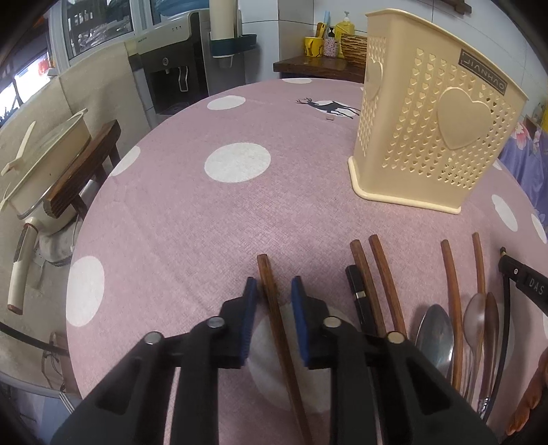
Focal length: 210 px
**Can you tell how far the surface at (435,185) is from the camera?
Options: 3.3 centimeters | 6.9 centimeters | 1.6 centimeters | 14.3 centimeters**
14.3 centimeters

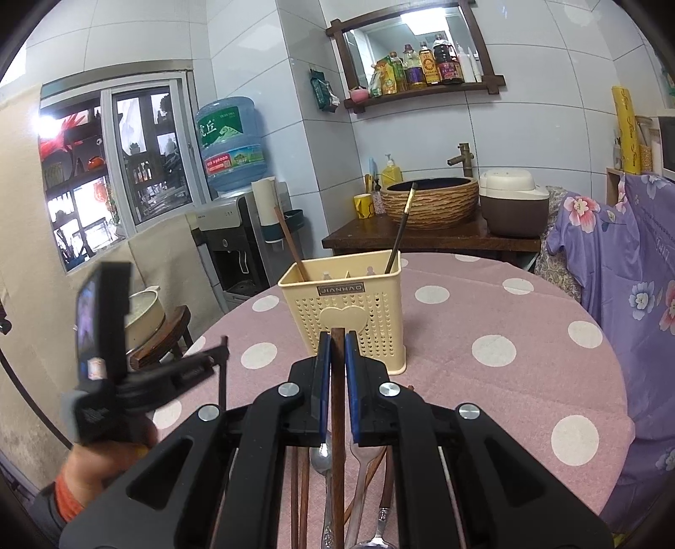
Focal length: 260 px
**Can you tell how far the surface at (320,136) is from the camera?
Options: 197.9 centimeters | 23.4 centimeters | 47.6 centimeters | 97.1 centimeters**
97.1 centimeters

